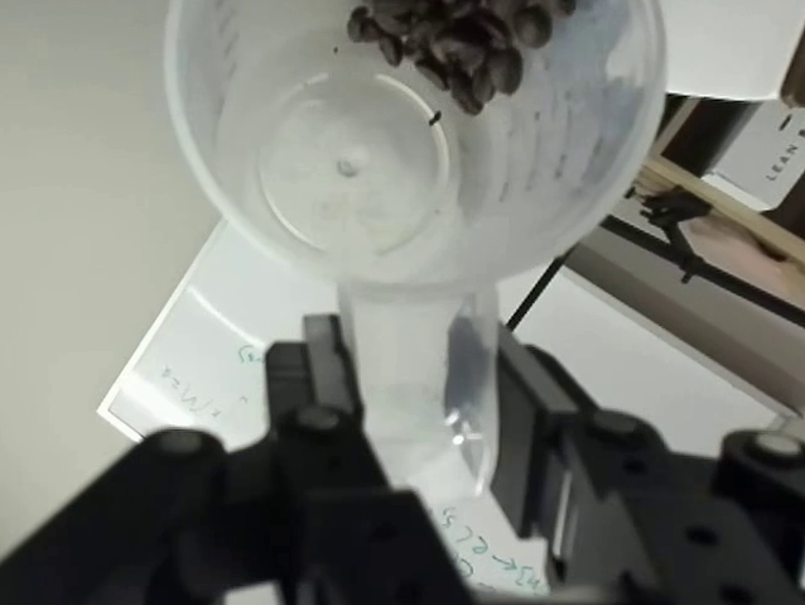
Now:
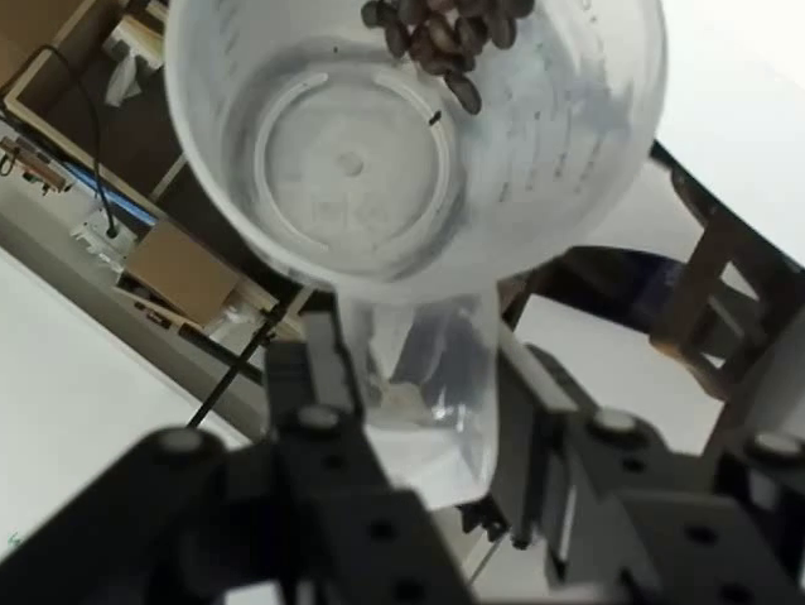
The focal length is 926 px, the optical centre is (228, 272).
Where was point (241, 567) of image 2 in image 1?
on the gripper
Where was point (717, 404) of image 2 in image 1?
out of view
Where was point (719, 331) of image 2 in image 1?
out of view
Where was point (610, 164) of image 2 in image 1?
moved
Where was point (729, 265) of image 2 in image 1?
out of view
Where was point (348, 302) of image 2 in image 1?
moved
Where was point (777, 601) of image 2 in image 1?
on the gripper
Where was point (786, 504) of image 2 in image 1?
on the gripper
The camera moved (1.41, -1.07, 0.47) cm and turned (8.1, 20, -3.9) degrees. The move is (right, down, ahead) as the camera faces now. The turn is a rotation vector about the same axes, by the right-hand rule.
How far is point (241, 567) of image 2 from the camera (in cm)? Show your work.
Same point in image 1: it moves with the camera, so can't triangulate
Depth by eye ≈ 12.1 cm
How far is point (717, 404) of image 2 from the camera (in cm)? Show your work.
Same point in image 1: out of view, so can't triangulate
Depth by eye ≈ 139.3 cm
